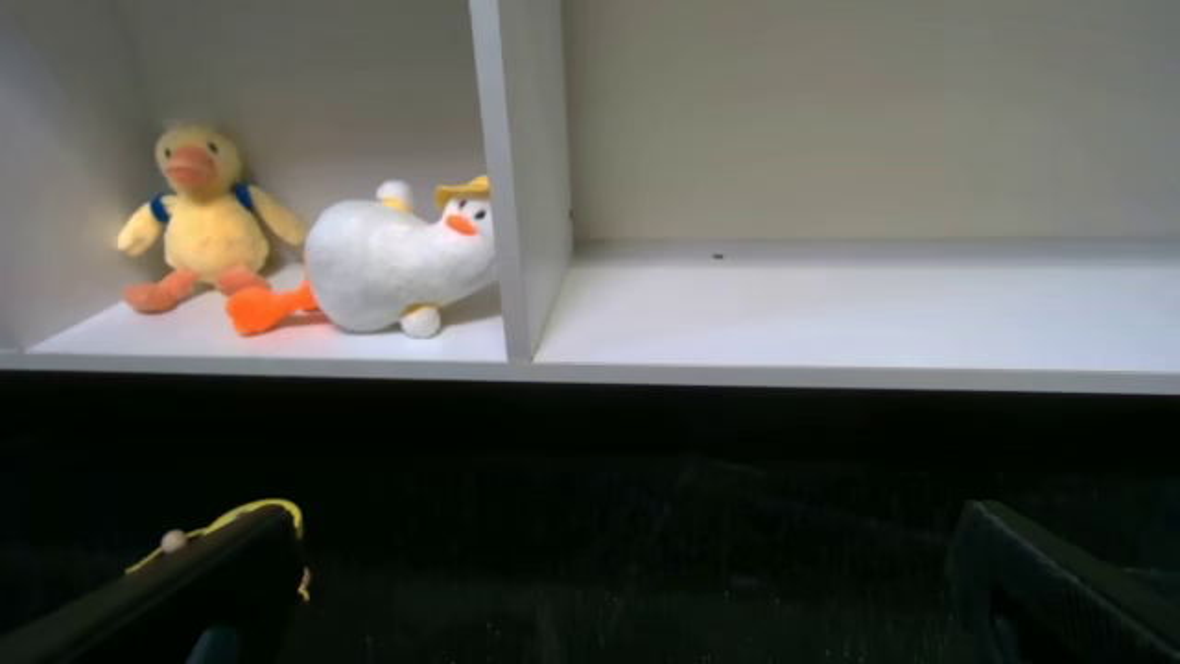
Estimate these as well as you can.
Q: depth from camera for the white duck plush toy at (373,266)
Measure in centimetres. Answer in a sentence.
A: The depth is 33.1 centimeters.
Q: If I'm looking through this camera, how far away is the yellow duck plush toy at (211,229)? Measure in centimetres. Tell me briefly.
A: 41.5 centimeters from the camera.
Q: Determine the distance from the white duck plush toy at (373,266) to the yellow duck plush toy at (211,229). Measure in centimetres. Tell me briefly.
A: Looks like 16.9 centimeters.
